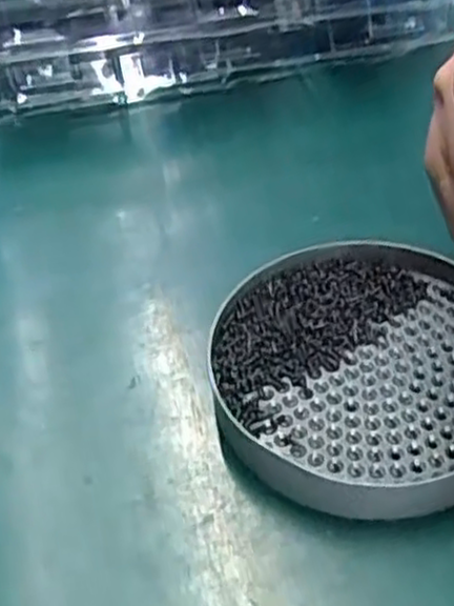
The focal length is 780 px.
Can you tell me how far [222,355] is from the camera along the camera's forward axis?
0.28 meters

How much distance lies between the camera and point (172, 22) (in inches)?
16.07

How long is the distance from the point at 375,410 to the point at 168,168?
0.20m

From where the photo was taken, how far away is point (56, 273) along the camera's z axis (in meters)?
0.35

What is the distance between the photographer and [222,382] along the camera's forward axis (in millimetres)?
278

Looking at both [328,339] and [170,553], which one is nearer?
[170,553]

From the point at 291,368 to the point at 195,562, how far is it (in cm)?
7.8

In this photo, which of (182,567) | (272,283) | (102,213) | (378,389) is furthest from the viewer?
(102,213)

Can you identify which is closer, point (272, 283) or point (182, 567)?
point (182, 567)

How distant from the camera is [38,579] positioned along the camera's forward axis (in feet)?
0.79

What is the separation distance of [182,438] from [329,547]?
2.62 inches

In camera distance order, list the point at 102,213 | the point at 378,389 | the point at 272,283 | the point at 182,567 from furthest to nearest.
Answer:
the point at 102,213 → the point at 272,283 → the point at 378,389 → the point at 182,567

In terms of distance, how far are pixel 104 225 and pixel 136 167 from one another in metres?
0.05

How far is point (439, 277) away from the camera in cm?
31.3

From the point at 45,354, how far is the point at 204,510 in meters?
0.10

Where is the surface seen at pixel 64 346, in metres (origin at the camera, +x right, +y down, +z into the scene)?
(-0.067, 0.018, 0.317)

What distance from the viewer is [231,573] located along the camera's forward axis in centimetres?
24.2

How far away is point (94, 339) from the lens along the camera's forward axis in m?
0.32

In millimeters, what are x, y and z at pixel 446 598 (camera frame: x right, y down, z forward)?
(66, 89, 231)

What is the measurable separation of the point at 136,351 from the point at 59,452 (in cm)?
5.6

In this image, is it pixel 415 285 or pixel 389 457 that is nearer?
pixel 389 457

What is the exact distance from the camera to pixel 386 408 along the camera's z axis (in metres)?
0.27

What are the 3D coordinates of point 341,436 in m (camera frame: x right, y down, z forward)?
(0.039, 0.046, 0.264)
